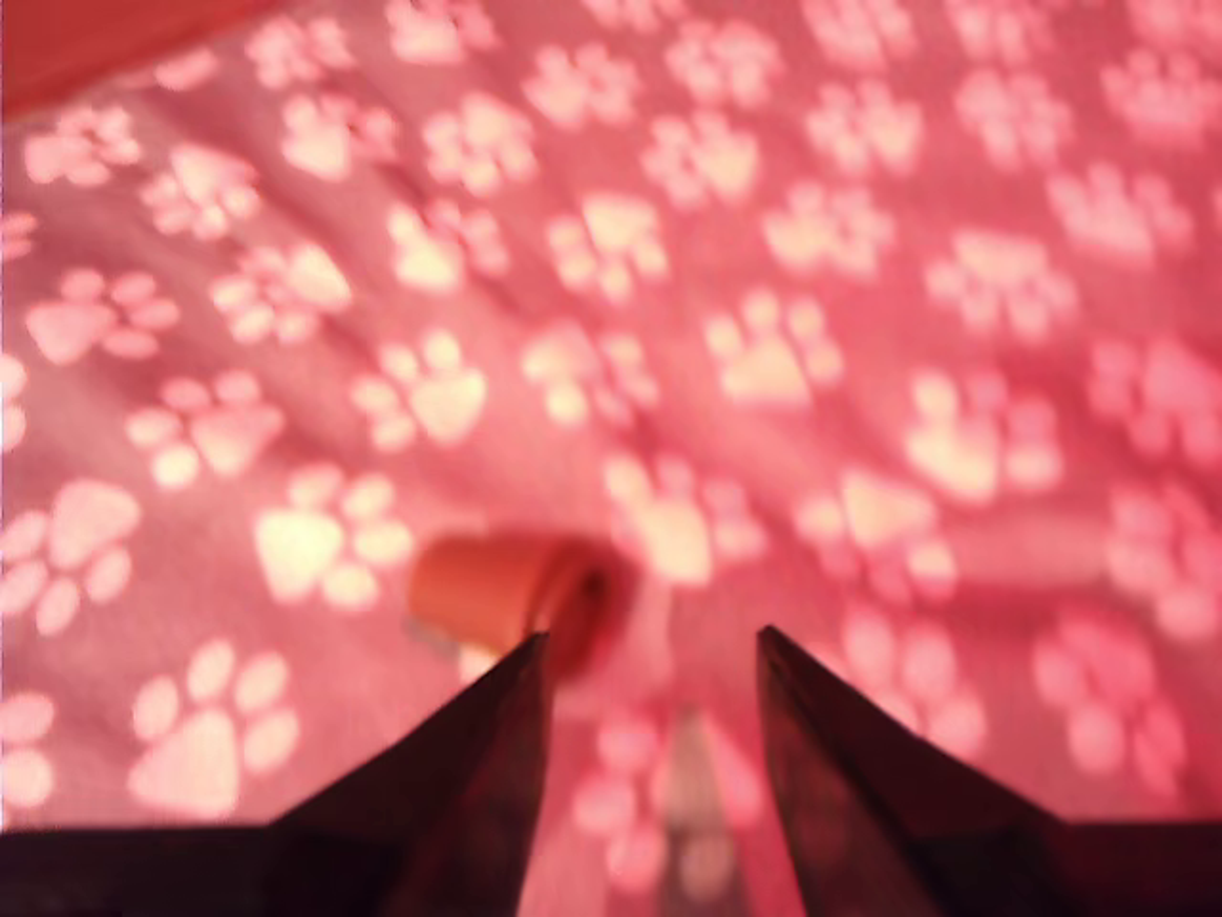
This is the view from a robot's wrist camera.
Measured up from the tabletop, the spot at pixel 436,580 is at 0.7 in.
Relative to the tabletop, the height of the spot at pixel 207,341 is 0.0 in.
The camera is 6.5 in above the tabletop.
